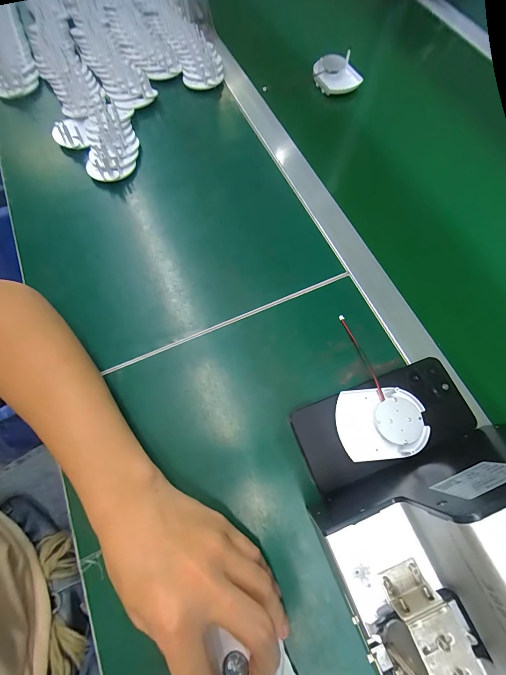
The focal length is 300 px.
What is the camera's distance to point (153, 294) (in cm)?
33.2

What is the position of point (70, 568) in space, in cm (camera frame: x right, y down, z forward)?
(-19.4, 24.7, 31.6)

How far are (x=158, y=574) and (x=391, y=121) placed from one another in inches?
43.72

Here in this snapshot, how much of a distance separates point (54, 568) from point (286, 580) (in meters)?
0.249

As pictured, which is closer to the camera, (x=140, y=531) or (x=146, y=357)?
(x=140, y=531)

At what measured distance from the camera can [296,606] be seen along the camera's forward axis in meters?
0.236

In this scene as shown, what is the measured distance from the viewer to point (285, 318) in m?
0.318

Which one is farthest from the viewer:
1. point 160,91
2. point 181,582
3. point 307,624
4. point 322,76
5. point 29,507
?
point 322,76

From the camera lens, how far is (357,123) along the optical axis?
83.7 cm

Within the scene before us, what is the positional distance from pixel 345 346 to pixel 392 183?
3.359 ft

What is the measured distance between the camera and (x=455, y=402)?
0.915 feet

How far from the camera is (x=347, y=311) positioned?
321 mm

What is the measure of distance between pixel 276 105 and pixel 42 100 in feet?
1.817

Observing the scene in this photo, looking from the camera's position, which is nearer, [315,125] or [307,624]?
[307,624]

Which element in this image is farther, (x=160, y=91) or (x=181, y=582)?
(x=160, y=91)

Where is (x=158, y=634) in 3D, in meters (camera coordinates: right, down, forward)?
(-0.054, 0.170, 0.170)

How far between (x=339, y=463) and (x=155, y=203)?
36.1 cm

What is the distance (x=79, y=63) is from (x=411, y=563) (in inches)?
25.00

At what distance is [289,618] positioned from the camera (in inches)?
9.16

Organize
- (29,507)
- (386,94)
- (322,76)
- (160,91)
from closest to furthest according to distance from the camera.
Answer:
1. (29,507)
2. (160,91)
3. (322,76)
4. (386,94)

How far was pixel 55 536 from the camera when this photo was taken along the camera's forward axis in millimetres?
330

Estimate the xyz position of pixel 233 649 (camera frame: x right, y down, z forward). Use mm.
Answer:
(-13, 215, 204)

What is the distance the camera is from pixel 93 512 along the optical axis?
21.2 cm
